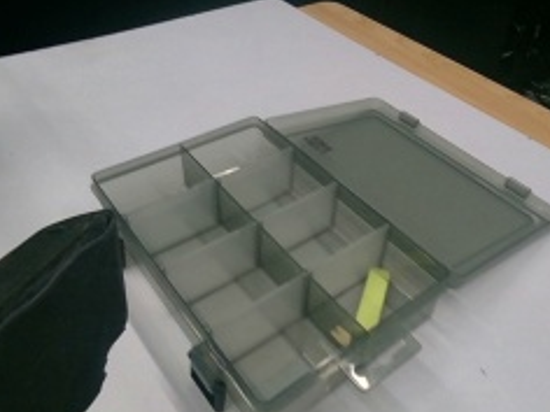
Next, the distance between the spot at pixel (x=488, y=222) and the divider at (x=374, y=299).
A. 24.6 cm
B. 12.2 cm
B.

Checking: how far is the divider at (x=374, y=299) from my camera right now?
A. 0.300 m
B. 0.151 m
A.

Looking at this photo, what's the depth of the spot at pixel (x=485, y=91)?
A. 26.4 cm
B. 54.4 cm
B.

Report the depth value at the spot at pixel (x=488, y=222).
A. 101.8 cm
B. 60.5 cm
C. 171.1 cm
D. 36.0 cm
D.

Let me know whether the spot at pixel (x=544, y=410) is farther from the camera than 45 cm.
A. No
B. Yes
A.

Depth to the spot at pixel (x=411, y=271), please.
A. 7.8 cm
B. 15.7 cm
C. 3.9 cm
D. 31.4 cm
D.

